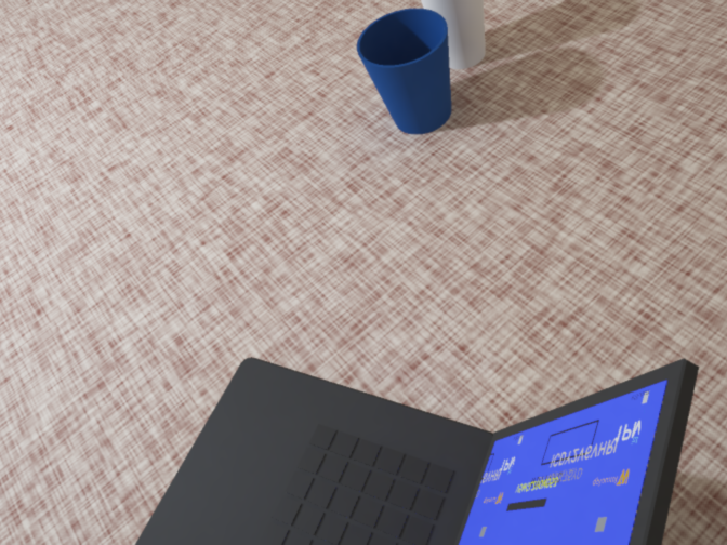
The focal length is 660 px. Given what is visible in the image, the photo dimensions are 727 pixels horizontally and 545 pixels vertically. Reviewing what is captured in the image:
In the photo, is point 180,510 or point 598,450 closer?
point 598,450

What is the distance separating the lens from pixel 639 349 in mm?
476

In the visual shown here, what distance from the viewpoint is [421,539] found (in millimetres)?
433

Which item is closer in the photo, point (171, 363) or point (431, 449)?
point (431, 449)

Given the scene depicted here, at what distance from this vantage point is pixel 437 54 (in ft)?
1.959

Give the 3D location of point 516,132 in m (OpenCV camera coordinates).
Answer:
(0.150, -0.137, 0.638)

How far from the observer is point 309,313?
1.912 feet

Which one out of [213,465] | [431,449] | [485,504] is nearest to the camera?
[485,504]

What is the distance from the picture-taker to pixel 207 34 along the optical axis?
2.949ft

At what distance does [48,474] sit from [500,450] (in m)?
0.376

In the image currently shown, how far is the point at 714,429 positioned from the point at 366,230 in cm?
33.4

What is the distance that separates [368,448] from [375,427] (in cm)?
1.6

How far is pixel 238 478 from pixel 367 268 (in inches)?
8.11

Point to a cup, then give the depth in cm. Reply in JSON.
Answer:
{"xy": [414, 81], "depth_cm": 60.9}

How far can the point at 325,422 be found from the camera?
1.654 feet

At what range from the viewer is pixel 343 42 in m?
0.803

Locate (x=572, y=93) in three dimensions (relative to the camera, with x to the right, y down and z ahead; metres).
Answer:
(0.209, -0.179, 0.647)

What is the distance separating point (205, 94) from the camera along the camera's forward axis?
819mm
